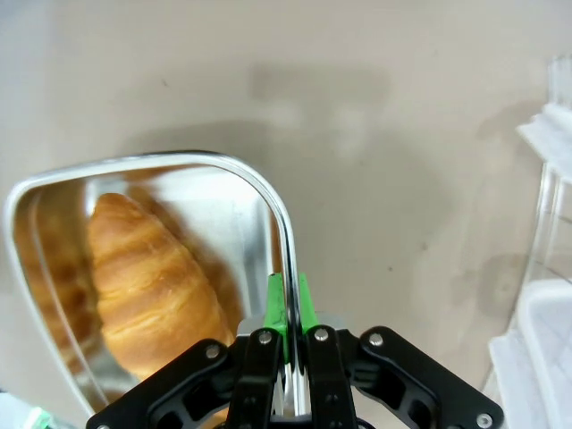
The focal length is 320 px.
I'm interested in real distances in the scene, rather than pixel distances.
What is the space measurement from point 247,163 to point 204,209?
0.124 ft

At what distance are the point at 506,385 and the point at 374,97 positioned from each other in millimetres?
174

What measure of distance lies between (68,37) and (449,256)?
31.4cm

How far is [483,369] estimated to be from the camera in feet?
0.76

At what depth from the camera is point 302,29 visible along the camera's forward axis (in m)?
0.17

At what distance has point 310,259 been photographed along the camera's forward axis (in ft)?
0.68

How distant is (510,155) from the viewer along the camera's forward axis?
17.8 centimetres

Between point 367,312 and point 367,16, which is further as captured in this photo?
point 367,312

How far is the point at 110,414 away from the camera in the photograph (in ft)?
0.22

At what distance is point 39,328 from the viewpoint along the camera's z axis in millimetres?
252

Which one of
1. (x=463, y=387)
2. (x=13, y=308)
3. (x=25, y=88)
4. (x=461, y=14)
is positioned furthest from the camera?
(x=13, y=308)

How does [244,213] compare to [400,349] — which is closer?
[400,349]

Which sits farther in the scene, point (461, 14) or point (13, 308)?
point (13, 308)

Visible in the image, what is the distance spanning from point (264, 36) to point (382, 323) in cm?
20.5

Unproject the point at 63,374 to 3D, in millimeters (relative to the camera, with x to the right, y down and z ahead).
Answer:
(-247, 168, 270)

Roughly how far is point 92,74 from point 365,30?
0.18 m

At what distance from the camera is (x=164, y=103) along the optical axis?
0.602 feet

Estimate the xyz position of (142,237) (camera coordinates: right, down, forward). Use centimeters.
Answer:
(-7.5, 0.8, 15.8)

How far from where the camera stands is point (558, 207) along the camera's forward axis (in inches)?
7.22

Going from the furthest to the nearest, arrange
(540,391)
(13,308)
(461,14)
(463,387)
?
(13,308) > (461,14) > (540,391) > (463,387)

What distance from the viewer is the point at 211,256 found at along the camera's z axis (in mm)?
196

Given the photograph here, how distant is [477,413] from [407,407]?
2.5cm

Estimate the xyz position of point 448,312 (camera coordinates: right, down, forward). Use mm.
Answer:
(120, 67, 214)
